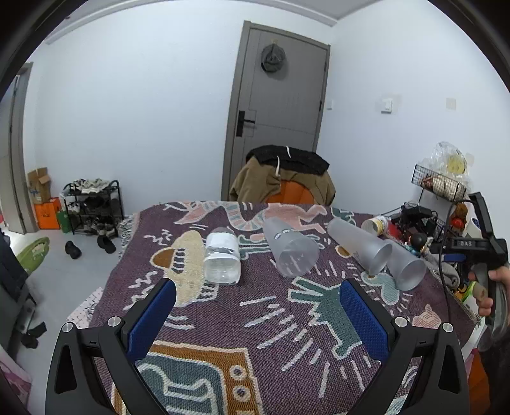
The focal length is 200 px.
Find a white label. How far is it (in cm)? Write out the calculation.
Pixel: (216, 239)
Edges: (206, 239), (238, 242)
Apparent span = √((238 − 206)² + (242 − 239)²) = 32 px
Physical span ≈ 5.8 cm
Distance = focal length × physical span ÷ apparent span = 200 × 5.8 ÷ 32 = 36.2 cm
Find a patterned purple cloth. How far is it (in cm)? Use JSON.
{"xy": [270, 343], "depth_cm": 23.4}
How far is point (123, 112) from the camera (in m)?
1.239
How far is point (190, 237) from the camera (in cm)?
43.8
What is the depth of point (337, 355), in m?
0.217
